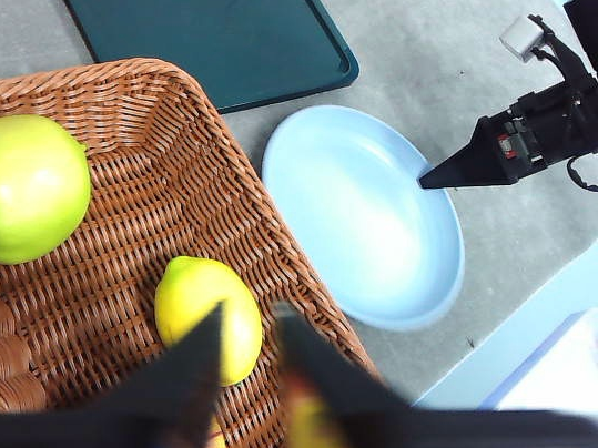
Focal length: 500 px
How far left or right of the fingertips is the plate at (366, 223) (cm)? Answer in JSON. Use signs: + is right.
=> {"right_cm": 10.0}
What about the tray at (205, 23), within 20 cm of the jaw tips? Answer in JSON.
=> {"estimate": false}
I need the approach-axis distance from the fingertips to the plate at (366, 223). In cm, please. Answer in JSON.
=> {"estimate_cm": 30.7}
